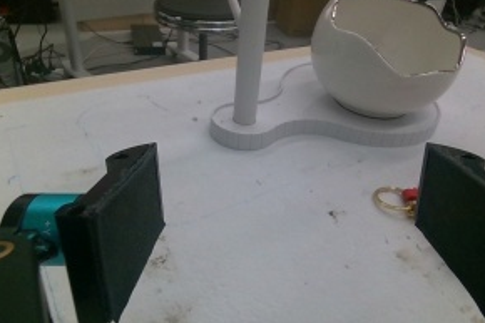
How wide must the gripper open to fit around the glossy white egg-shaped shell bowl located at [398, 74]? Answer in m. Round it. 0.12 m
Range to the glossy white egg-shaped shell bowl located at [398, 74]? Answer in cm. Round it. 29 cm
